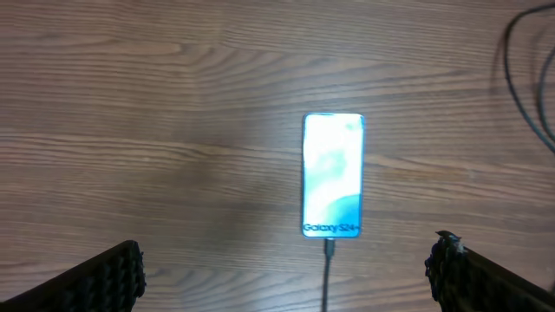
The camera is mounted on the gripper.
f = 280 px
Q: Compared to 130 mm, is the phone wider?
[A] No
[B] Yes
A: A
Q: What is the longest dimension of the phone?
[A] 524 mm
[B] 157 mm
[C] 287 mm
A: B
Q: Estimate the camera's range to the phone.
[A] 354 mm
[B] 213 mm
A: A
